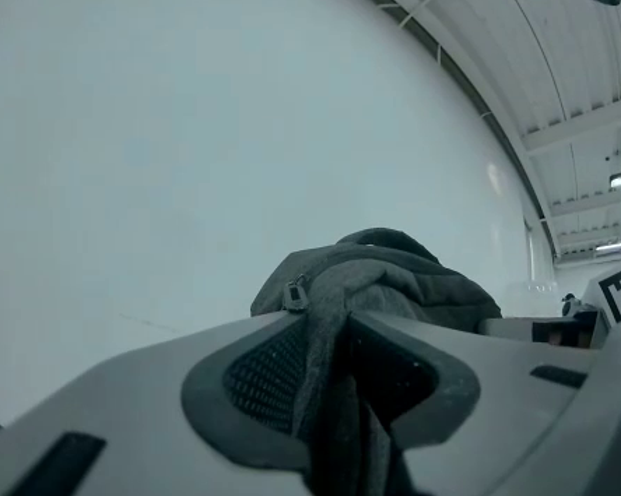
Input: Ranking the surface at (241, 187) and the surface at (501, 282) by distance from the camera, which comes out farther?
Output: surface at (501, 282)
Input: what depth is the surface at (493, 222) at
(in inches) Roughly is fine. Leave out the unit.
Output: 40
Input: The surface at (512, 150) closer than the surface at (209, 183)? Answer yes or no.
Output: No.
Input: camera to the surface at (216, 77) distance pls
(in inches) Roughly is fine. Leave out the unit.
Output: 13
